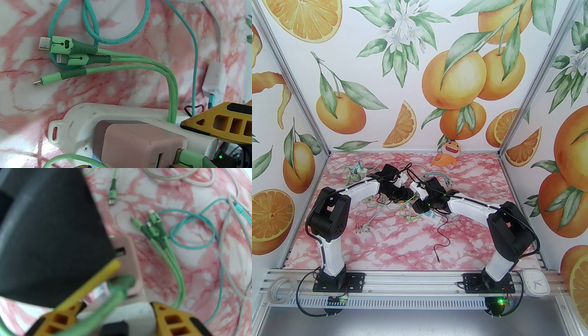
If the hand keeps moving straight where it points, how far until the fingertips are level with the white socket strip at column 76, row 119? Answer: 3 cm
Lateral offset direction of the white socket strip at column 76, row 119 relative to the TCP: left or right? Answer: left
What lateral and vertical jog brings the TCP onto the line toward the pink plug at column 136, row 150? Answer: right: 1 cm, then up: 2 cm
